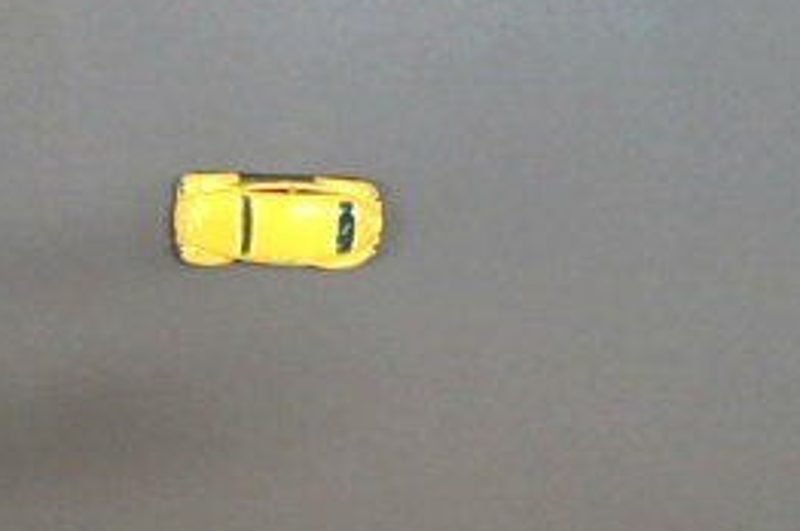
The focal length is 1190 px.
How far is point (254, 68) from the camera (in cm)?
61.8
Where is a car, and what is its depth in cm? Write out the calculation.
Location: (273, 221)
Opposite edges: (172, 219), (383, 219)
Size in the image = 383 - 172 = 211 px
True size ~ 10.7 cm
Depth = focal length * true size / size in the image = 1190 * 10.7 / 211 = 60.3 cm
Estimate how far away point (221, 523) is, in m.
0.650
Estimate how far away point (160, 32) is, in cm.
61.7
